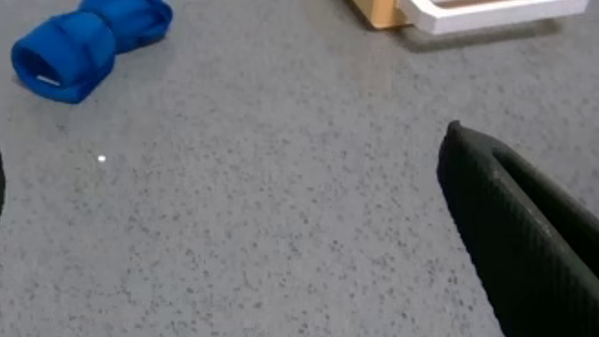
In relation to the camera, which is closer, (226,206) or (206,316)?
(206,316)

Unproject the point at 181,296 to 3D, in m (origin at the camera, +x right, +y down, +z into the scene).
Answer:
(-0.069, 0.075, 0.338)

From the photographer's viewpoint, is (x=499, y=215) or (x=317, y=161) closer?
(x=499, y=215)

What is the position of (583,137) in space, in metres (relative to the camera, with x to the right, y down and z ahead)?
(0.197, -0.022, 0.468)

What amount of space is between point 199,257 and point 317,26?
303 mm

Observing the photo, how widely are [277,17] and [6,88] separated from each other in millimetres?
271

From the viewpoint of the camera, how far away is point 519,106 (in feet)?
1.622

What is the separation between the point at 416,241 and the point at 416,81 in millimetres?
177

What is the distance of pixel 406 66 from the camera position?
1.742ft

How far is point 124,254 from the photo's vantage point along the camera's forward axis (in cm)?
35.8

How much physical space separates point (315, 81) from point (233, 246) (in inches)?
7.65

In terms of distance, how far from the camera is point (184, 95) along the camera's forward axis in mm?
488

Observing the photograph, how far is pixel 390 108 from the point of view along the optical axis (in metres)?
0.486

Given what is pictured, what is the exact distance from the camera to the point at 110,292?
13.22 inches

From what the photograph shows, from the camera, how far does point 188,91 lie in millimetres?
493

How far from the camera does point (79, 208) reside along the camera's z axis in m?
0.385

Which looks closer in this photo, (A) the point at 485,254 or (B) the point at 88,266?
(A) the point at 485,254

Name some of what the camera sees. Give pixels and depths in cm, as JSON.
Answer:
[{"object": "bench", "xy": [259, 266], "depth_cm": 35.9}]
